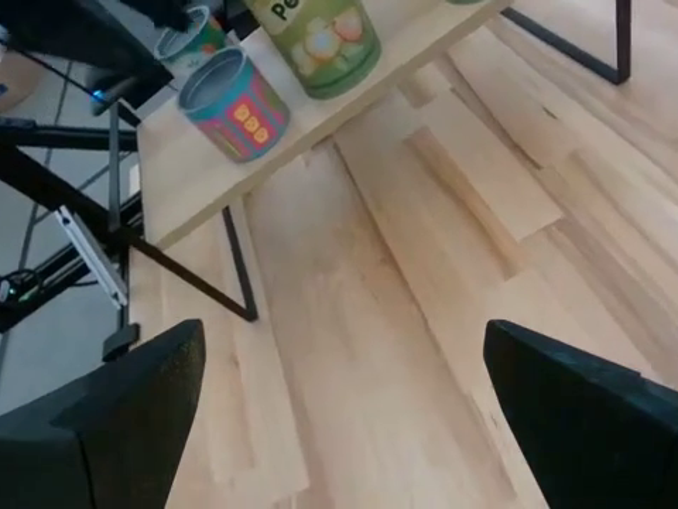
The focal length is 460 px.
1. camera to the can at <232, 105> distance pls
32.0 cm.
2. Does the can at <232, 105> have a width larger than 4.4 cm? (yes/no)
Yes.
